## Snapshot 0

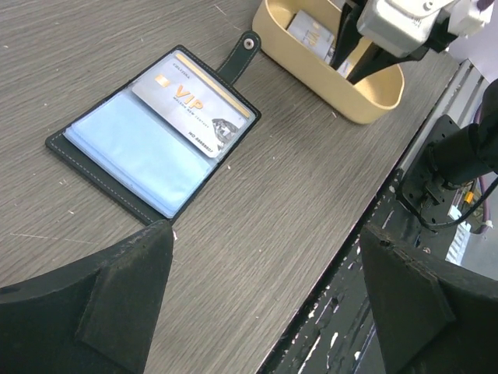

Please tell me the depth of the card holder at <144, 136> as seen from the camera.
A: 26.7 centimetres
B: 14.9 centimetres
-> A: 26.7 centimetres
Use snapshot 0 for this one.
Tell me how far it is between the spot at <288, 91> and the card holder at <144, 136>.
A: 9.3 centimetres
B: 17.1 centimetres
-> B: 17.1 centimetres
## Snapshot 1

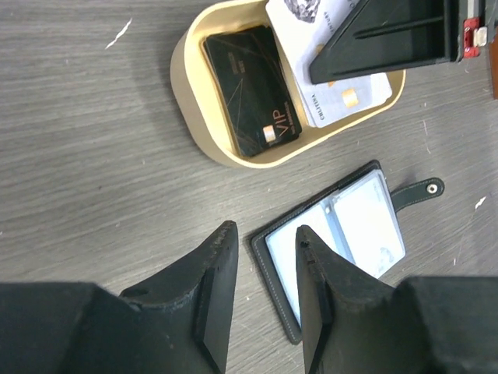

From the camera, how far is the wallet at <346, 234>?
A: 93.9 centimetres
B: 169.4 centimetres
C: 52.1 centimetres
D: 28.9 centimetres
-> D: 28.9 centimetres
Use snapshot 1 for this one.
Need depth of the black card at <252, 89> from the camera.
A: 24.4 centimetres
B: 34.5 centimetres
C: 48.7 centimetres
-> A: 24.4 centimetres
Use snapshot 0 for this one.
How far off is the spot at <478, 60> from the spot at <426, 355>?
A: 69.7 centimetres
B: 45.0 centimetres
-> A: 69.7 centimetres
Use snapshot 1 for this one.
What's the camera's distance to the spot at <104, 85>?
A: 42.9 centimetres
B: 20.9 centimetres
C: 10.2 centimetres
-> B: 20.9 centimetres
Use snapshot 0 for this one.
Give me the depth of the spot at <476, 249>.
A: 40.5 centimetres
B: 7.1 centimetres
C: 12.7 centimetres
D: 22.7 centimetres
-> A: 40.5 centimetres
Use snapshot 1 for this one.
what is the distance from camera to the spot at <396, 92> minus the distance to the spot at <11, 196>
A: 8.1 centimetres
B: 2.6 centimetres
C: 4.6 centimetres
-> A: 8.1 centimetres
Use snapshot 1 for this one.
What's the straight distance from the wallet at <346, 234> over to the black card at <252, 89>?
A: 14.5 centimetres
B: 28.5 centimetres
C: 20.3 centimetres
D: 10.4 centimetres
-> A: 14.5 centimetres
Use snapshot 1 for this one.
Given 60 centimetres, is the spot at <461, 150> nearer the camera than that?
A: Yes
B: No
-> A: Yes
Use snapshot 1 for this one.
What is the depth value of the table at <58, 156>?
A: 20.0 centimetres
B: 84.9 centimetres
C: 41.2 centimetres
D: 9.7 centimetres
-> A: 20.0 centimetres
